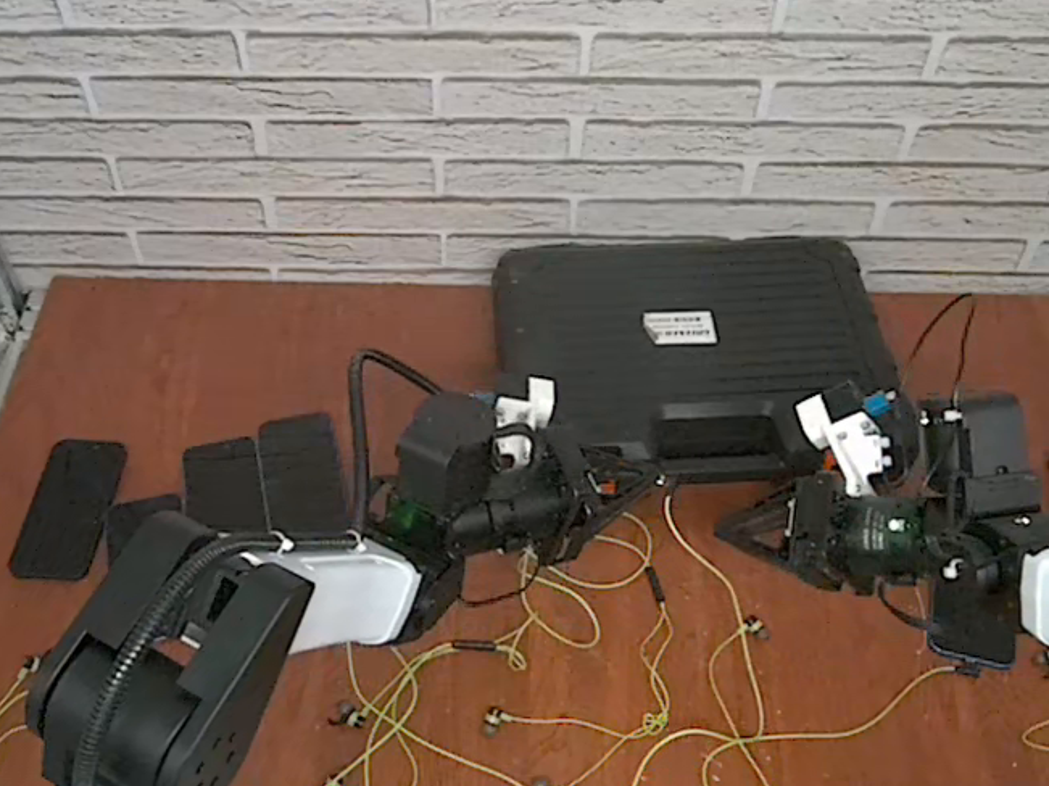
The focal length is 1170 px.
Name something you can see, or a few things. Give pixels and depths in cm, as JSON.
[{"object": "yellow-green earphone cables tangle", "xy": [638, 672], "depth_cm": 96.8}, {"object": "black smartphone blue edge", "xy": [982, 606], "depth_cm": 71.0}, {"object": "black plastic tool case", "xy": [666, 351], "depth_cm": 110.5}]
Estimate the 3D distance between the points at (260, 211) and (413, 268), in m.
0.17
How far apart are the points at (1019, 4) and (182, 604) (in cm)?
86.6
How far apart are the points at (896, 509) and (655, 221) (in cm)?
49.9
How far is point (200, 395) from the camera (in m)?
1.15
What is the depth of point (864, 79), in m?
1.07
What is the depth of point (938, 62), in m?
1.06
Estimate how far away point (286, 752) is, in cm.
92.5
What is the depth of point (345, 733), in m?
0.93
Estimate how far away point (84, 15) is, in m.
1.02
